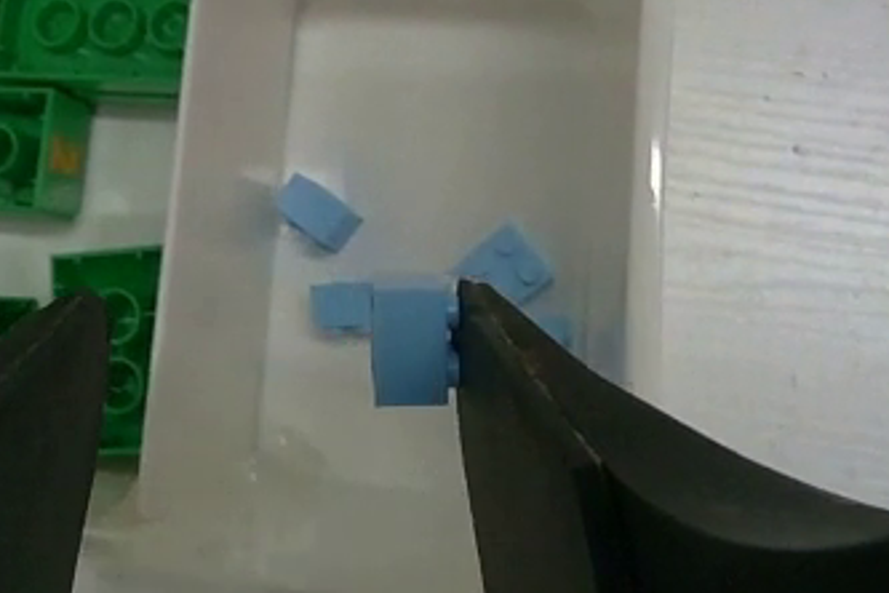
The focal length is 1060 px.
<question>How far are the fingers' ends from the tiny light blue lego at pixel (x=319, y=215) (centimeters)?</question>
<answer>9.8</answer>
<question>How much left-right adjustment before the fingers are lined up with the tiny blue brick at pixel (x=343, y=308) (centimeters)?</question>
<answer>1.2 right</answer>
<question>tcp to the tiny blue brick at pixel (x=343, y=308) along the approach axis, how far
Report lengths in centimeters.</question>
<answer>5.0</answer>
